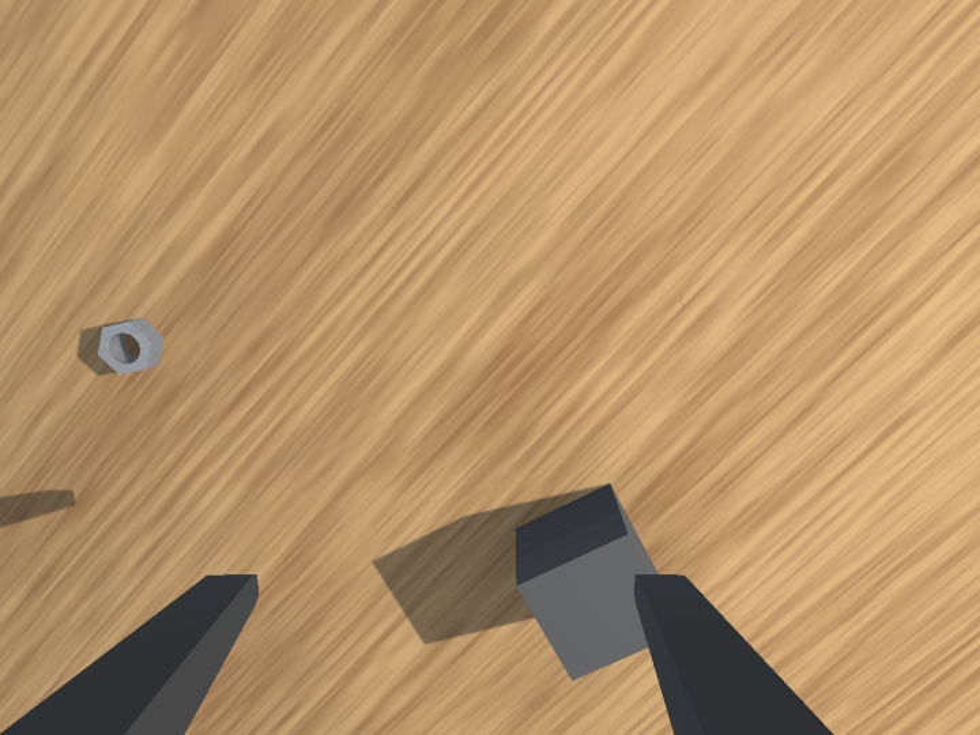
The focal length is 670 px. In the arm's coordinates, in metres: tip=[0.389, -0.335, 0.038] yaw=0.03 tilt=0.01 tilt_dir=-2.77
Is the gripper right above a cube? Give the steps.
Cube: at (584, 580)
Where the gripper would land: (479, 389)
Gap right in the picture ≈ 0.032 m
Gap up in the picture ≈ -0.049 m
Picture right, in the arm's axes = (cos(yaw), sin(yaw)) = (cos(0.03), sin(0.03)) = (1.000, 0.030)
Picture up, in the arm's axes = (-sin(yaw), cos(yaw)) = (-0.030, 1.000)
Move = gap right * picture right + gap up * picture up = 0.032 * (1.000, 0.030) + (-0.049) * (-0.030, 1.000) = (0.033, -0.048) m
Goal = tip + move = (0.389, -0.335) + (0.033, -0.048) = (0.422, -0.383) m
Length of the move = sqrt(0.033^2 + (-0.048)^2) = 0.058 m
Lined up (within 0.02 m)? 0.058 >= 0.02, so no
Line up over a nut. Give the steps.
Nut: at (119, 353)
Where the gripper would land: (479, 389)
Gap right in the picture ≈ -0.119 m
Gap up in the picture ≈ 0.015 m
Picture right, in the arm's axes = (cos(yaw), sin(yaw)) = (cos(0.03), sin(0.03)) = (1.000, 0.030)
Picture up, in the arm's axes = (-sin(yaw), cos(yaw)) = (-0.030, 1.000)
Move = gap right * picture right + gap up * picture up = -0.119 * (1.000, 0.030) + 0.015 * (-0.030, 1.000) = (-0.119, 0.011) m
Goal = tip + move = (0.389, -0.335) + (-0.119, 0.011) = (0.270, -0.324) m
Length of the move = sqrt((-0.119)^2 + 0.011^2) = 0.120 m
Lined up to begin with (within 0.02 m)? 0.120 >= 0.02, so no
